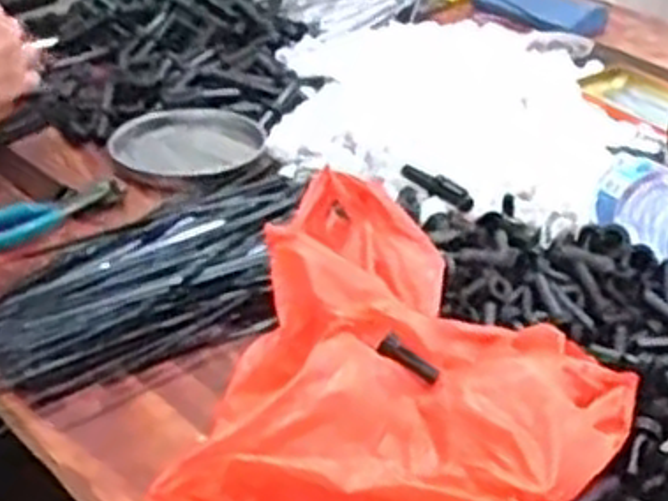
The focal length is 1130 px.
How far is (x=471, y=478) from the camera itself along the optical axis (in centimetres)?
55.4

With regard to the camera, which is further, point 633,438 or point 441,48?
point 441,48

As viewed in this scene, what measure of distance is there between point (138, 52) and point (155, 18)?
0.190 ft

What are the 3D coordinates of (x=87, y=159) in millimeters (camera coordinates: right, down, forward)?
(-218, -79, 1012)

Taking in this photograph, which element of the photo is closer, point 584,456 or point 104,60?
point 584,456

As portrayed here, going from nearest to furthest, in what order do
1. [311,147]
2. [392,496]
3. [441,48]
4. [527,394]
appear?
[392,496] → [527,394] → [311,147] → [441,48]

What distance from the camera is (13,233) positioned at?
886 millimetres

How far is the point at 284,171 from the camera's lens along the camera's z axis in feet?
3.096

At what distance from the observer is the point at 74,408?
703 millimetres

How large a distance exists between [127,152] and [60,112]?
3.65 inches

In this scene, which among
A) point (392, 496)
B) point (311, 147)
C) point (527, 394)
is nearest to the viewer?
point (392, 496)

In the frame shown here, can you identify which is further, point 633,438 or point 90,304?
point 90,304

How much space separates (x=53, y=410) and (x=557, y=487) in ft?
1.058

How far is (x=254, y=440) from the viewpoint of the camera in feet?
1.812

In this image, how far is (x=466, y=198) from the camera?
86.6 cm

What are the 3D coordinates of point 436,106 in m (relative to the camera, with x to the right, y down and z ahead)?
(0.090, -0.125, 1.019)

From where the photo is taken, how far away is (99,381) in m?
0.715

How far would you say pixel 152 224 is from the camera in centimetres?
86.9

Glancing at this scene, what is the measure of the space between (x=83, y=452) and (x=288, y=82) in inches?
20.27

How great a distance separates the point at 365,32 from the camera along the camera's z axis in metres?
1.185

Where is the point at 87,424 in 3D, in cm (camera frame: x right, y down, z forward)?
(-15.3, 10.7, 69.3)

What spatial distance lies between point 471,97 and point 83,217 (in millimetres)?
359

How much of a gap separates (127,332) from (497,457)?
11.16 inches
